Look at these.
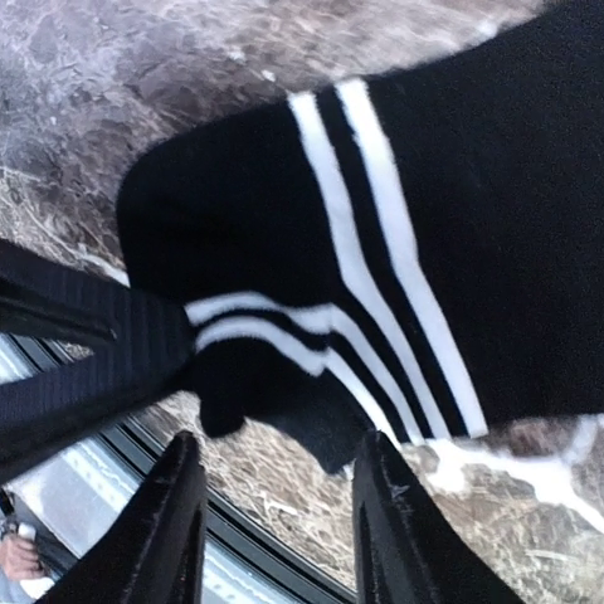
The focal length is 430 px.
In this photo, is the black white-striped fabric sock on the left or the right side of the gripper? right
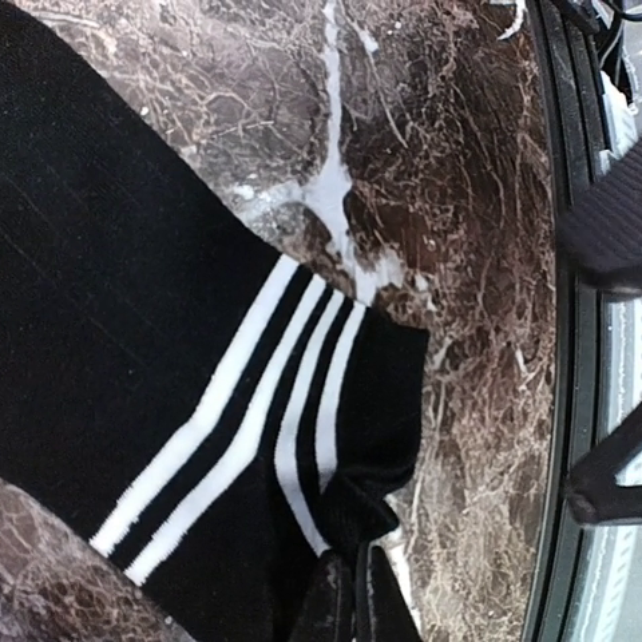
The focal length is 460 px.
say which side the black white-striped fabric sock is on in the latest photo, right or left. left
